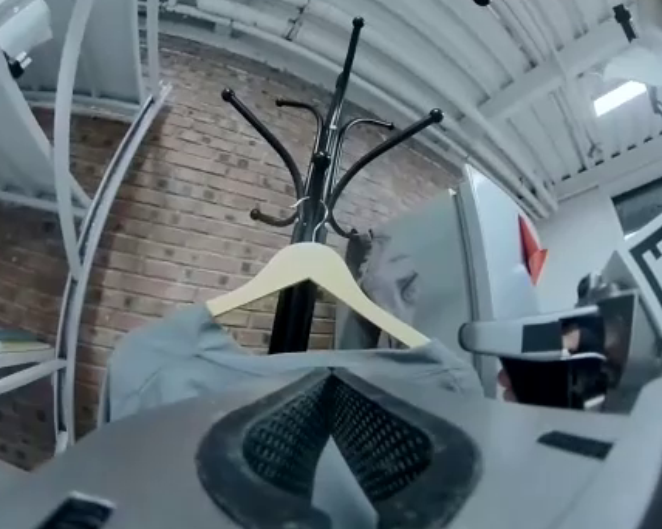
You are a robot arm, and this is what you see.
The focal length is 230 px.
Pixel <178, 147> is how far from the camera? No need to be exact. approx. 0.73 m
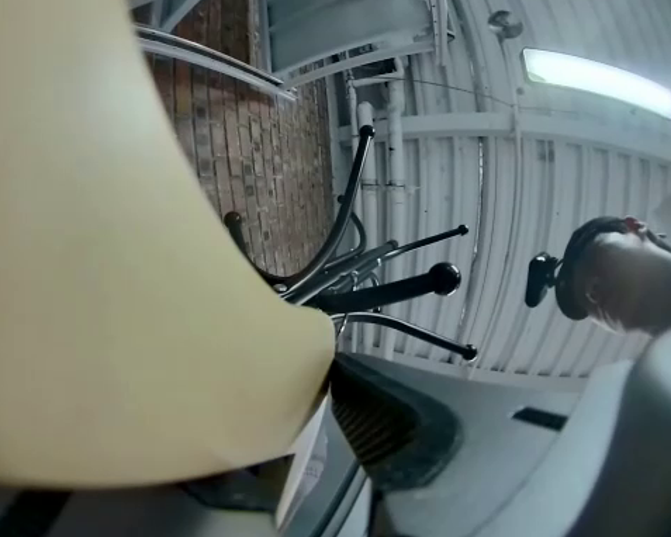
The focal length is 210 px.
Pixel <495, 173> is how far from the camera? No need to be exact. approx. 1.20 m
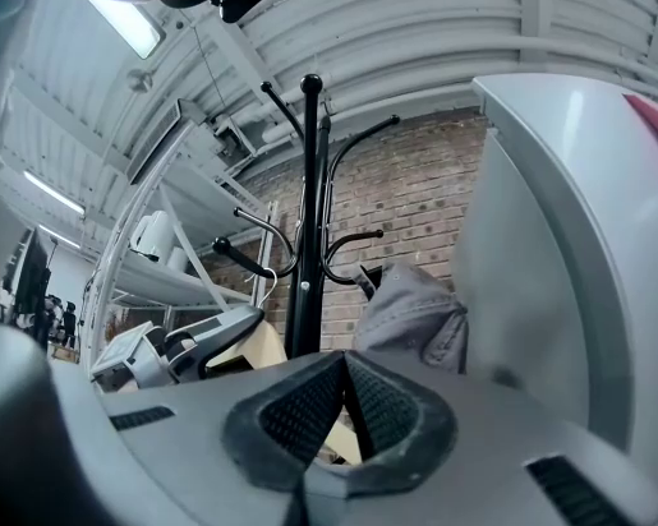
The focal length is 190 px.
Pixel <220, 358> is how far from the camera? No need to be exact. approx. 0.19 m
